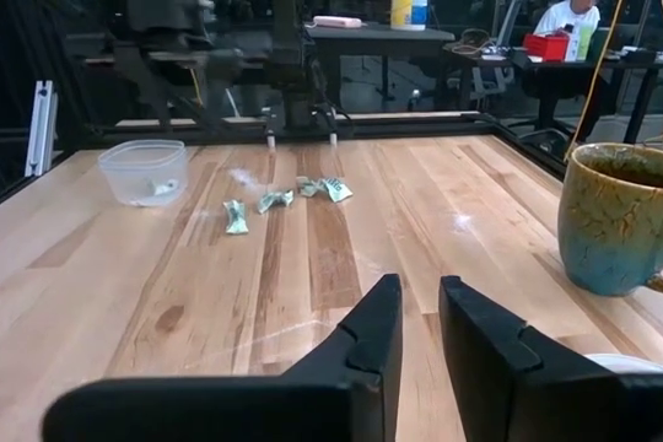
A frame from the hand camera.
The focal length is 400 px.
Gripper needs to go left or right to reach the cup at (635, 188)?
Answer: Right
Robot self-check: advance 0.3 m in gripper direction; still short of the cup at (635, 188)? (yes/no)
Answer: No
